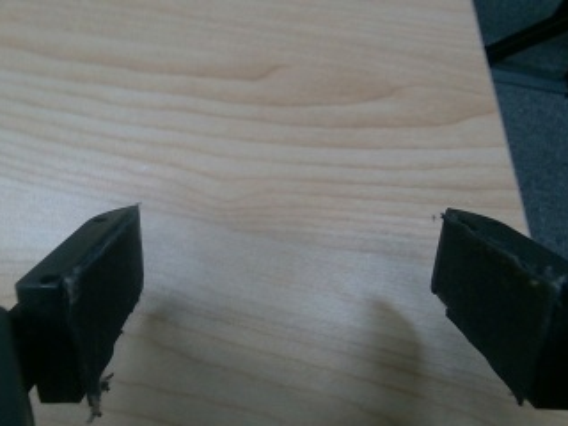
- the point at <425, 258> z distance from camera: 5.1 inches.
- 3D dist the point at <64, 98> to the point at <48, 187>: 1.7 inches.
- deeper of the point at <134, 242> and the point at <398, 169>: The point at <398, 169>.
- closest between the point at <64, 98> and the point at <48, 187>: The point at <48, 187>.
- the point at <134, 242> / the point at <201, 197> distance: 1.8 inches.
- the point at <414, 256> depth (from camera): 5.0 inches.
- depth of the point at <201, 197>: 5.1 inches.
